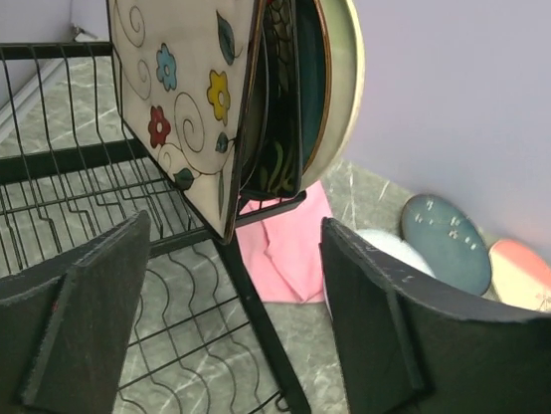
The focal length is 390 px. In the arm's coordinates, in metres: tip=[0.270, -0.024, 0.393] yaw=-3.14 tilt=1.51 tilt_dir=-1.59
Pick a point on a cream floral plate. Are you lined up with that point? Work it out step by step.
Cream floral plate: pixel (186, 5)
Spot straight below the gripper: (109, 370)
Offset right in the picture ≈ -0.033 m (measured parallel to the ground, though from here the point appears right of the landing spot)
Offset up in the picture ≈ 0.158 m
Picture right, in the arm's axes = (cos(yaw), sin(yaw)) = (cos(-3.14), sin(-3.14)) = (-1.000, -0.002)
Picture up, in the arm's axes = (-sin(yaw), cos(yaw)) = (0.002, -1.000)
Move = offset right × picture right + offset up × picture up = -0.033 × (-1.000, -0.002) + 0.158 × (0.002, -1.000) = (0.033, -0.158) m
New position = tip + move = (0.270, -0.024) + (0.033, -0.158) = (0.303, -0.182) m
Distance to move = √(0.033² + (-0.158)²) = 0.161 m
Lined up (within 0.02 m)? 0.161 ≥ 0.02, so no
